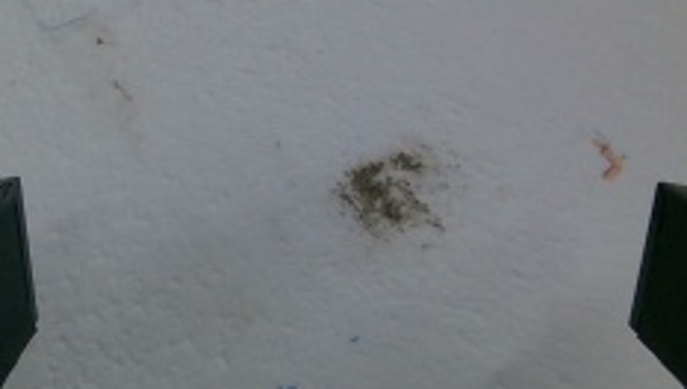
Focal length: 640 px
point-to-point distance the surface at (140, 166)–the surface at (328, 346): 5.3 centimeters.
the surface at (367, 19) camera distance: 16.3 centimeters.
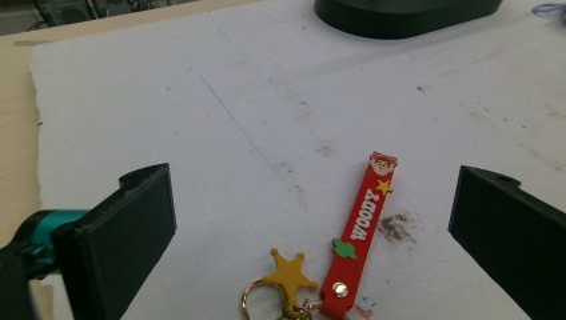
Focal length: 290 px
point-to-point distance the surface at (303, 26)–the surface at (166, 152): 24.2 centimeters.
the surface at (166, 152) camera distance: 20.3 centimeters.
